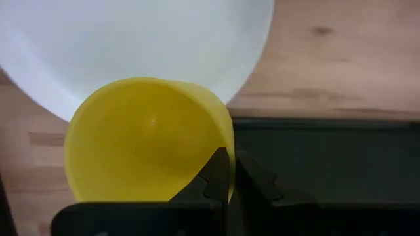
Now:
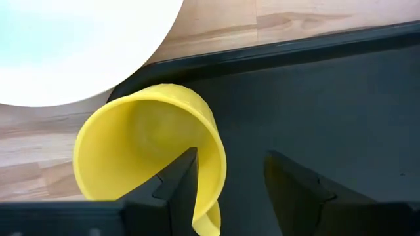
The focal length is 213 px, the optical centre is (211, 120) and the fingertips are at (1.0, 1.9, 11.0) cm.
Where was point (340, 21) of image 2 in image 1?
[353, 102]
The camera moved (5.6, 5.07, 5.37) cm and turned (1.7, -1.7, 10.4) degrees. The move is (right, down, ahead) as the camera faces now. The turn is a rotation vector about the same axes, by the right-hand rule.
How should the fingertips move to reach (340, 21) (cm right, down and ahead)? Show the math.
In image 1: (353, 102)
Lens distortion: small
With the camera's turn undone = (353, 102) rotated by (-1.7, 1.7, -10.4) degrees = (357, 82)
Disparity in y = 82 - 21 = 61 px
Pixels from centre = 82 - 120 = -38 px
Depth = (focal length * move down - pixels from centre * move ahead) / disparity = (213 * 5.07 - (-38) * 5.37) / 61 = (1079.91 - (-204.06)) / 61 = 1283.97 / 61 = 21.0 cm
Right of the camera: about 12.9 cm
Down from the camera: about -9.8 cm
From the fingertips = (right, down, depth) - fingertips = (12.9, -9.8, 21.0) - (1.0, 1.9, 11.0) = (11.9, -11.7, 10.0) cm
Would the fingertips close on that exact spot? no
